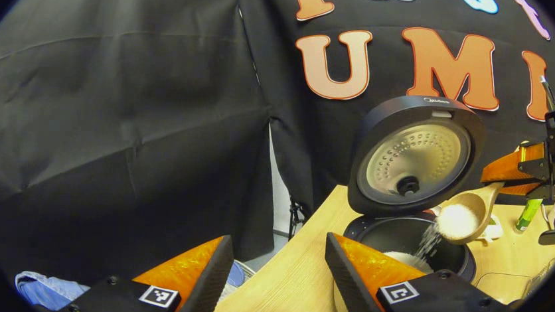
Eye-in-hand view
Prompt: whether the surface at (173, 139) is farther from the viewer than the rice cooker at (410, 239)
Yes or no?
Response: Yes.

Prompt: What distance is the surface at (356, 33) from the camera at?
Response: 63.1 cm.

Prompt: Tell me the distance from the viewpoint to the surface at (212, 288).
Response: 8.9 cm.

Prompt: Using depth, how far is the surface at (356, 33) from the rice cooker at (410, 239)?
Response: 77.3 cm.

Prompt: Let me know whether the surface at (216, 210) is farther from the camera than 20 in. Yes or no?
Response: Yes.

